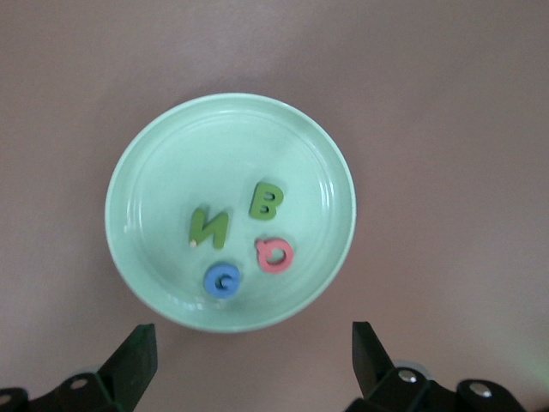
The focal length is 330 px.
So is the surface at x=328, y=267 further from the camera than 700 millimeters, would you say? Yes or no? no
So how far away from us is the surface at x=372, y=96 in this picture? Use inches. 11.1 inches or so.
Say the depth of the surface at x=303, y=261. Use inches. It's about 12.1 inches away.
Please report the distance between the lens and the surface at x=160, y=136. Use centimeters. Estimated at 24.7 centimeters.
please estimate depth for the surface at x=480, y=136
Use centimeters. 31.2 centimeters, roughly.
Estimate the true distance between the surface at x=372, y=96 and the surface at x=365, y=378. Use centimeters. That's roughly 22.9 centimeters.
